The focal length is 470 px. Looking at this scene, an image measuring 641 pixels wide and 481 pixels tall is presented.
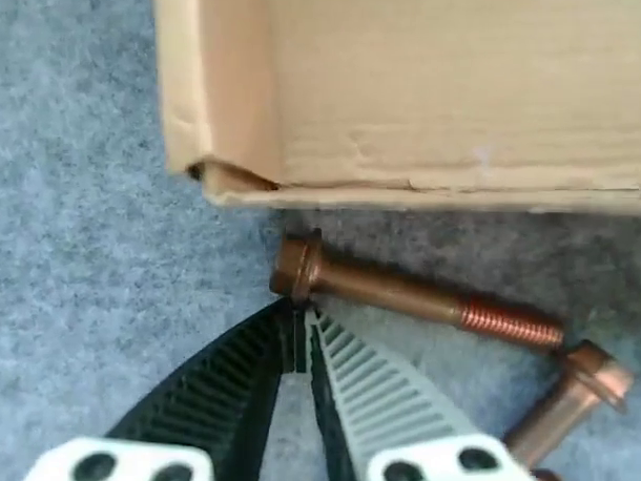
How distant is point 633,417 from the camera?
12.6cm

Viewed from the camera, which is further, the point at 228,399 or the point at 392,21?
the point at 392,21

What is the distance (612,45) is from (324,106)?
0.235 feet

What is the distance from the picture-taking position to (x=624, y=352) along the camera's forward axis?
0.407 feet

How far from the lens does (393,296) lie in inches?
4.62

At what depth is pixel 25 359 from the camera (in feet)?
0.41

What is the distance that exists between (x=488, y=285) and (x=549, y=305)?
0.054ft

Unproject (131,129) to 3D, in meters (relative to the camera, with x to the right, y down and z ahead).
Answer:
(-0.048, -0.028, 0.121)

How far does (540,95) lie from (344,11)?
52 mm

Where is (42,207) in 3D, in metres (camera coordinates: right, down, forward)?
(-0.071, -0.008, 0.122)

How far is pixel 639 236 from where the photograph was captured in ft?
0.40

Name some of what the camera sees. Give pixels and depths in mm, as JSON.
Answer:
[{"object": "bolt", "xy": [392, 294], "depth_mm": 117}]

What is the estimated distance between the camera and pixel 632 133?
11.7 centimetres

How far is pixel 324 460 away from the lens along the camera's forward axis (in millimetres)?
126

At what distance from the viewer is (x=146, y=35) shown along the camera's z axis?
0.12m

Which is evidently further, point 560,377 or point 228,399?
point 560,377

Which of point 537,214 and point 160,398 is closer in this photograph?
point 160,398

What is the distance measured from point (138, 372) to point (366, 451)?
0.07 metres
